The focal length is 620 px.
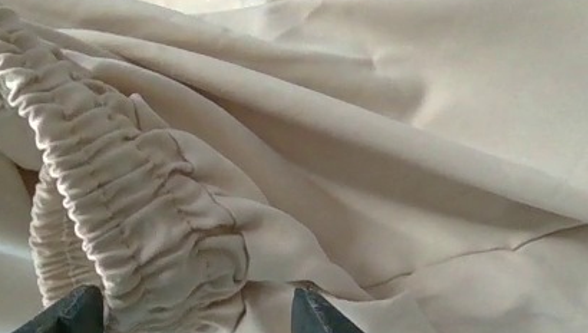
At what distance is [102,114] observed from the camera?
0.165 m

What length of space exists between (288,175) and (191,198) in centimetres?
7.6

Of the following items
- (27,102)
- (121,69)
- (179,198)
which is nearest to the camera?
(27,102)

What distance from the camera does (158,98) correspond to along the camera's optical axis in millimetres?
212

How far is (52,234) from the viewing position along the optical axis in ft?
0.563

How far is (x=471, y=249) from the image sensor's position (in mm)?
272

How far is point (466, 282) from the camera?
0.868 feet

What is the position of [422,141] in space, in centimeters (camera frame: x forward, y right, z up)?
(25.0, 4.8, 0.9)

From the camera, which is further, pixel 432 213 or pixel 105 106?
pixel 432 213

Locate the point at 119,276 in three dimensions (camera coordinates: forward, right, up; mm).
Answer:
(152, -44, -28)

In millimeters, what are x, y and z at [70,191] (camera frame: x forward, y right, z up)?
(151, -56, -6)

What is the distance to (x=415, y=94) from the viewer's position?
279mm

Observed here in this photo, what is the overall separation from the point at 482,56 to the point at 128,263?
182 mm

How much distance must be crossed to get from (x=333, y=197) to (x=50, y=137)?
0.448 ft

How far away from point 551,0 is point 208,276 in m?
0.183

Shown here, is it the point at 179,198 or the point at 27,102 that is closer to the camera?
the point at 27,102

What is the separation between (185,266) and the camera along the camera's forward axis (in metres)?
0.166

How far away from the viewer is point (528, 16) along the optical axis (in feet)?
0.882

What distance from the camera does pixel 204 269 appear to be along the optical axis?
17.2 cm

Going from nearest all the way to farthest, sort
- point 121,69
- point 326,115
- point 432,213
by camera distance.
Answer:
point 121,69 < point 326,115 < point 432,213

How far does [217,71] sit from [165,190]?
0.237 ft

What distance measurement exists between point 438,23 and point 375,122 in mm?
57

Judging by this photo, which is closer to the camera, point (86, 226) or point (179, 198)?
point (86, 226)
